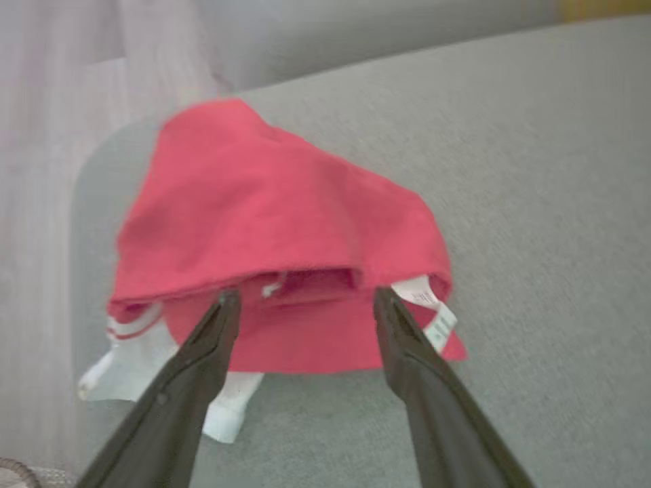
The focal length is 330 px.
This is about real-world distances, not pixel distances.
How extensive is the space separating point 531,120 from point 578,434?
0.979 feet

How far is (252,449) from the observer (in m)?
0.212

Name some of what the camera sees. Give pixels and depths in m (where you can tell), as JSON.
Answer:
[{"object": "red garment", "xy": [277, 230]}, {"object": "seat", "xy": [582, 202], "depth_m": 0.335}]

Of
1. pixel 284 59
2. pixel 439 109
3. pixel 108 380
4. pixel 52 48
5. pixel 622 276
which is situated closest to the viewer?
pixel 108 380

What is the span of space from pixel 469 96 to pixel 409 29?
0.256 metres

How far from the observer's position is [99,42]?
3.444ft

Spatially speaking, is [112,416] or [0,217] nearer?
[112,416]

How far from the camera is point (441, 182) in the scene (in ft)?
1.087

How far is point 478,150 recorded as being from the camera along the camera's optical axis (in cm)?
35.6

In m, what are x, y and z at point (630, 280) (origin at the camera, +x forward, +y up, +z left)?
(0.300, -0.032, -0.259)

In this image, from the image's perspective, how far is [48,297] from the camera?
0.611 metres

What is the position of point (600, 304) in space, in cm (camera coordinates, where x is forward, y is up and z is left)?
(28.6, -5.0, -22.3)

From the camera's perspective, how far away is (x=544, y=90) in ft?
1.228

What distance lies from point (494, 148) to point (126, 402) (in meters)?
0.396

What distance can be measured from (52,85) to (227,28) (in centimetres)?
75.4

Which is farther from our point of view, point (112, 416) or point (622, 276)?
point (622, 276)

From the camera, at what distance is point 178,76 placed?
982 millimetres

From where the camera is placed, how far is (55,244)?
26.36 inches
